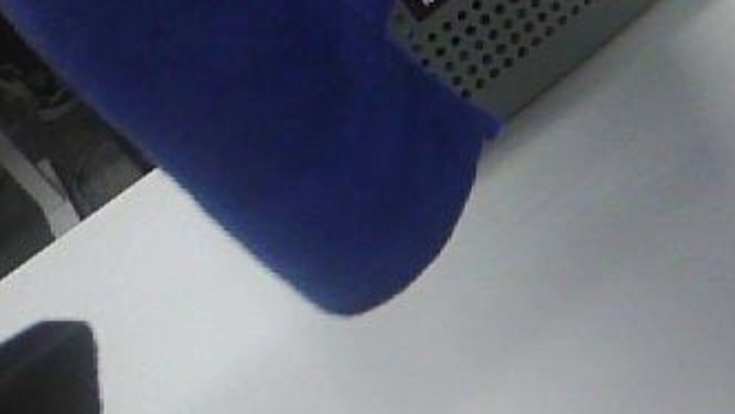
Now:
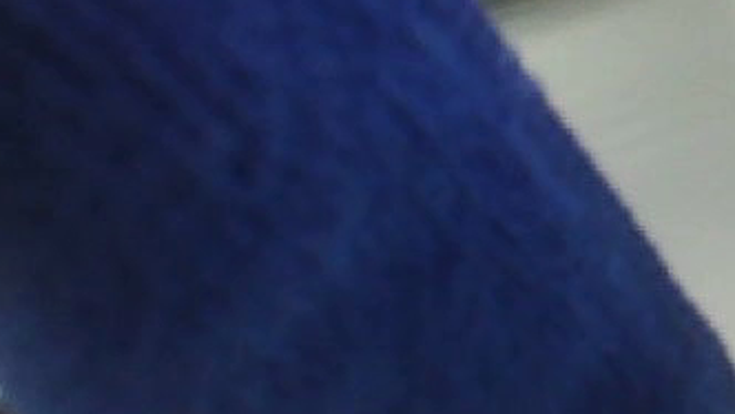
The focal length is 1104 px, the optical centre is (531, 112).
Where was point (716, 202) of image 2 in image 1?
[694, 198]
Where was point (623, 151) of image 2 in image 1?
[617, 192]
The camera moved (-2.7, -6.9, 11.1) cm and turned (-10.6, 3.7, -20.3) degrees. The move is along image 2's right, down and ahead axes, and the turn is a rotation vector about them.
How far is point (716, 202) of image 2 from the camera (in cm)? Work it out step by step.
Same point in image 1: (694, 198)
Lens distortion: small
With the camera's turn undone = (694, 198) rotated by (10.6, -3.7, 20.3) degrees = (619, 36)
Disparity in y = 36 − 202 = -166 px
Pixels from centre = 36 − 112 = -76 px
Depth = (focal length × move down − pixels from centre × move ahead) ÷ disparity = (1104 × (-6.9) − (-76) × 11.1) ÷ (-166) = (-7617.6 − (-843.6)) ÷ (-166) = -6774 ÷ (-166) = 40.8 cm
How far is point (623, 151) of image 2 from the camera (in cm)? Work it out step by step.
Same point in image 1: (617, 192)
Lens distortion: small
With the camera's turn undone = (617, 192) rotated by (10.6, -3.7, 20.3) degrees = (550, 4)
Disparity in y = 4 − 151 = -147 px
Pixels from centre = 4 − 112 = -108 px
Depth = (focal length × move down − pixels from centre × move ahead) ÷ disparity = (1104 × (-6.9) − (-108) × 11.1) ÷ (-147) = (-7617.6 − (-1198.8)) ÷ (-147) = -6418.8 ÷ (-147) = 43.7 cm
